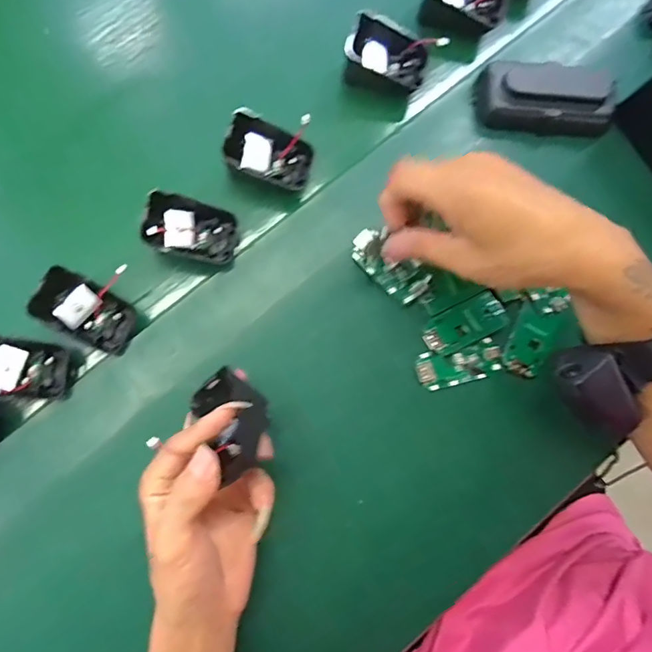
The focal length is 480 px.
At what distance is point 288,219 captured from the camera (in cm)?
38.0

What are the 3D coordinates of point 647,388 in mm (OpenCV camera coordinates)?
(206, 41, 331)

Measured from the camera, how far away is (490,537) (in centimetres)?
33.7

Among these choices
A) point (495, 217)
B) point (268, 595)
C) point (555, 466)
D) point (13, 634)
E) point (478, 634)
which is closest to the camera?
point (495, 217)

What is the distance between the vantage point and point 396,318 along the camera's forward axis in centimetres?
37.1

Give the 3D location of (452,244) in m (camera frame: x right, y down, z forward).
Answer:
(0.076, -0.050, 0.305)

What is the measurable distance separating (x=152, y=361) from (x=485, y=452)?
0.252 metres

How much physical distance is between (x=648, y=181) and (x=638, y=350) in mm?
190

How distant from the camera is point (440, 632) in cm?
42.1

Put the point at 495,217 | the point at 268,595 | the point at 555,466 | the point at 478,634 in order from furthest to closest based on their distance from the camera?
the point at 478,634, the point at 555,466, the point at 268,595, the point at 495,217

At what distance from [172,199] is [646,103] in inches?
14.89

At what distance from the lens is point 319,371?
1.226 ft

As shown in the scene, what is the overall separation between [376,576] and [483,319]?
0.670 feet

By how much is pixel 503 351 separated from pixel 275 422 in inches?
7.18

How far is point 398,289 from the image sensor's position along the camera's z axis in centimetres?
37.5

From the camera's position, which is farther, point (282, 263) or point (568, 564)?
point (568, 564)

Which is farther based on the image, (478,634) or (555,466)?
(478,634)

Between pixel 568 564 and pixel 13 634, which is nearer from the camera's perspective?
pixel 568 564

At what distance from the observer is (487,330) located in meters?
0.375

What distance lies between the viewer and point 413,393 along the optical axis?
366 mm

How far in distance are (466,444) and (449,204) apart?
6.80 inches

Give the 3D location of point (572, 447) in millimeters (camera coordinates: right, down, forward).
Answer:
(176, 89, 363)

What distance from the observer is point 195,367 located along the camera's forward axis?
1.141 ft
